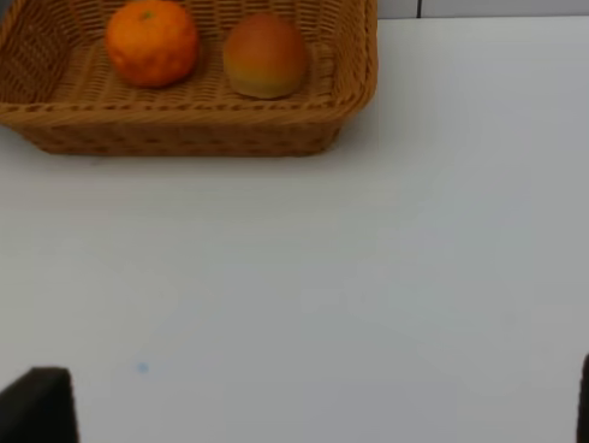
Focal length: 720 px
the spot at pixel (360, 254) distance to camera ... 484 millimetres.
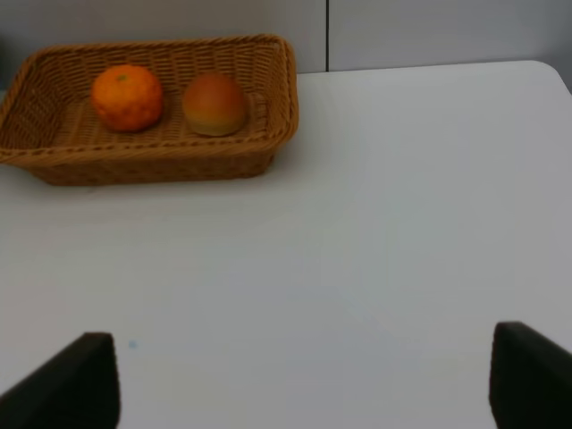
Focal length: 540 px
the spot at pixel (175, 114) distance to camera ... 608 millimetres.
